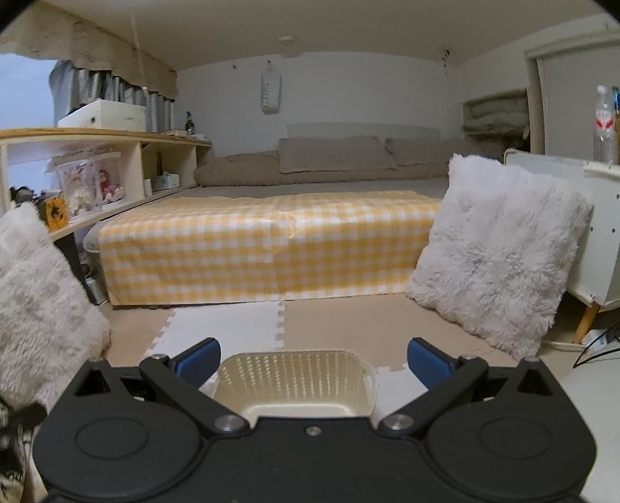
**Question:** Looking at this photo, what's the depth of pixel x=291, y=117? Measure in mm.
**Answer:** Around 1864 mm

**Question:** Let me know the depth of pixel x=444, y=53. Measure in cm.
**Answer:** Around 151.3 cm

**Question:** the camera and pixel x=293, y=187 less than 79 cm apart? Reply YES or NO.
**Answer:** NO

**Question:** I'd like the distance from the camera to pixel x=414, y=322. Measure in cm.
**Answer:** Around 59.4 cm

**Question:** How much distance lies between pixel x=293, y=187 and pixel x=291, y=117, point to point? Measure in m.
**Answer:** Around 0.648 m

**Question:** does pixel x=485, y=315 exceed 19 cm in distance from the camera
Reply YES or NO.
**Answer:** YES

